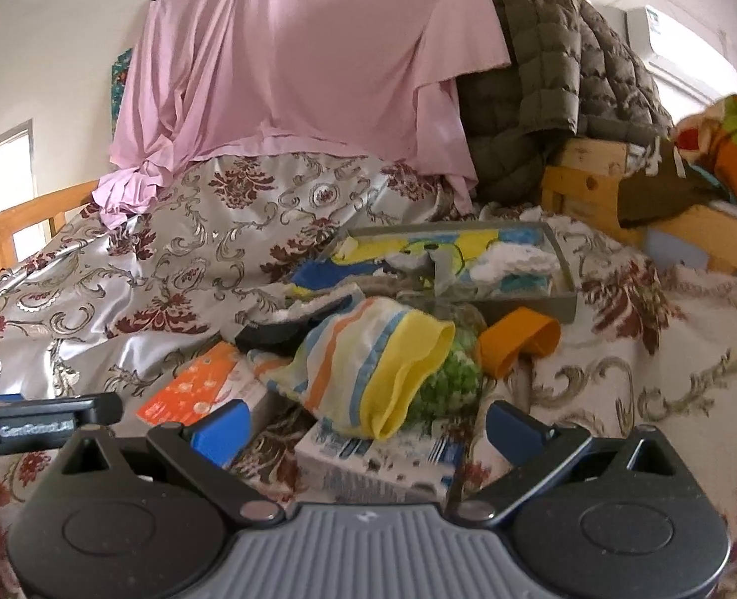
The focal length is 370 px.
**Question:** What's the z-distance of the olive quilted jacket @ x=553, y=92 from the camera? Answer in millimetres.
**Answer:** About 580 mm

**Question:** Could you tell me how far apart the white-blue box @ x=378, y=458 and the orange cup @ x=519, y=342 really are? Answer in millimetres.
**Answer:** About 166 mm

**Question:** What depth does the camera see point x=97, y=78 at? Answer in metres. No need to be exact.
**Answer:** About 0.95 m

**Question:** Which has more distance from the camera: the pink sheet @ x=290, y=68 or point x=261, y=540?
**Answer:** The pink sheet @ x=290, y=68

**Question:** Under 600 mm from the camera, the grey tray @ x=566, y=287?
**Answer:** Yep

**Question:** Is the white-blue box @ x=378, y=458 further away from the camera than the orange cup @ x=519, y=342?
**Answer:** Nope

